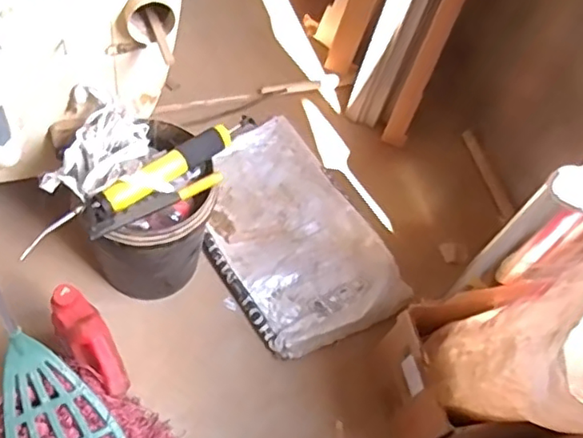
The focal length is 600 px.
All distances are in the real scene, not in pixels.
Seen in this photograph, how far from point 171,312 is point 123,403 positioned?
0.317 meters

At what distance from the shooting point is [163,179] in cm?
134.5

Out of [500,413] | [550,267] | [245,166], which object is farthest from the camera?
[245,166]

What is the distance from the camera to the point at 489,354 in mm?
1233

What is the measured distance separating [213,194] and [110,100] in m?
0.326

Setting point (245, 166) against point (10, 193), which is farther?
point (245, 166)

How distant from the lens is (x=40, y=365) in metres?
1.277

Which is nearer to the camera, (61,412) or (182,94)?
(61,412)

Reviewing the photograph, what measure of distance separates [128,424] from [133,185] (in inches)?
22.64

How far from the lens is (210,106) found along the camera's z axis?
207.1 centimetres

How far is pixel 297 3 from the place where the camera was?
2374mm

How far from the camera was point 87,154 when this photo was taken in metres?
1.325

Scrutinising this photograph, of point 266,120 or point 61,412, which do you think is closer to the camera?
point 61,412

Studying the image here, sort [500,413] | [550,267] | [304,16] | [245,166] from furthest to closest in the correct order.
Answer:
[304,16]
[245,166]
[550,267]
[500,413]

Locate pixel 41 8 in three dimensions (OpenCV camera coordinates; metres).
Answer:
(-0.502, -0.421, 1.186)

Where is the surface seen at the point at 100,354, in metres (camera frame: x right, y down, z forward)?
(-0.420, 0.296, 1.246)

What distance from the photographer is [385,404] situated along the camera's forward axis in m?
1.563

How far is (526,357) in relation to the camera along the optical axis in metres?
1.114

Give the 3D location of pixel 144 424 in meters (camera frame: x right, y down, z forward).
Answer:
(-0.361, 0.507, 1.393)

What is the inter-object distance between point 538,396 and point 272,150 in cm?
114.1

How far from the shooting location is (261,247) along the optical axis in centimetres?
176.4

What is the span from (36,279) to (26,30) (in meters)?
0.651

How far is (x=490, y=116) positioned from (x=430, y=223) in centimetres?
39.3
